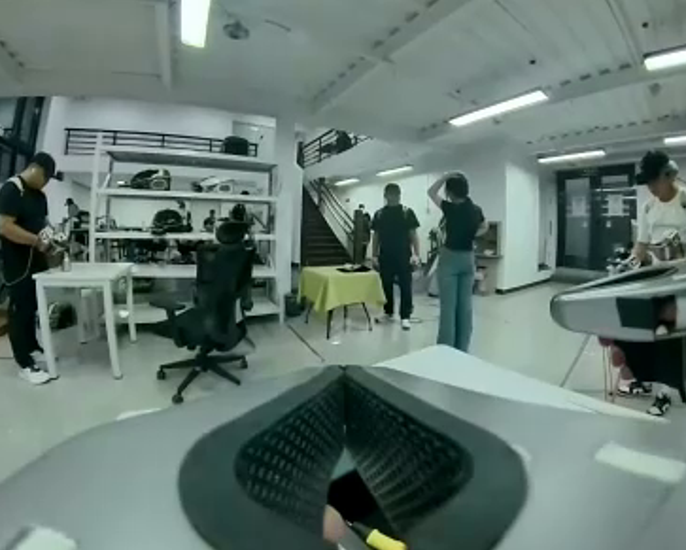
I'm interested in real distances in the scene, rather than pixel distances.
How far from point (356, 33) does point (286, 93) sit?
4.992 feet

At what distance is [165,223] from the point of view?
2.64 m

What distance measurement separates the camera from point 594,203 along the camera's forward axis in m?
4.89

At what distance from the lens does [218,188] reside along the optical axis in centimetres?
281.6

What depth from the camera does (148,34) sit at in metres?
1.76

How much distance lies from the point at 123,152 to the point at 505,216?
18.119 ft

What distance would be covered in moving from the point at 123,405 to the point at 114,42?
317.0 centimetres

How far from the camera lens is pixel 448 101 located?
3250 millimetres

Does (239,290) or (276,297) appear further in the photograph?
(276,297)

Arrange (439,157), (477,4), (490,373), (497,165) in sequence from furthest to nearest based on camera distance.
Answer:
(439,157) > (497,165) > (477,4) > (490,373)

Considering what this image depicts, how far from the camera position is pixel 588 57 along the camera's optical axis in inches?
70.56

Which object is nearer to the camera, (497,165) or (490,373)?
(490,373)

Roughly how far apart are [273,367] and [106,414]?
1.24m

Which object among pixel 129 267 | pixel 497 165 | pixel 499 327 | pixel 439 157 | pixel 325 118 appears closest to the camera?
pixel 129 267

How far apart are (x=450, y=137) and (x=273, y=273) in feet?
12.37

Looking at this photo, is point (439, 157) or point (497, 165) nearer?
point (497, 165)

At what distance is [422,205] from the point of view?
5.84 m

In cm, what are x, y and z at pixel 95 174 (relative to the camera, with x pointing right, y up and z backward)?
(-237.9, 87.3, -210.3)

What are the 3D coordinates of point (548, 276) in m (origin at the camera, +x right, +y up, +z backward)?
(4.693, -0.170, -5.706)

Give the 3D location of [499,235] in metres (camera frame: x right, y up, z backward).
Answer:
(2.767, 0.642, -4.601)

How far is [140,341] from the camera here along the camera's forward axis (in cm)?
242.1

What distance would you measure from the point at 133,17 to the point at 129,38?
1.173ft

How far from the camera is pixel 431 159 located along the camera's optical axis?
5.50 m
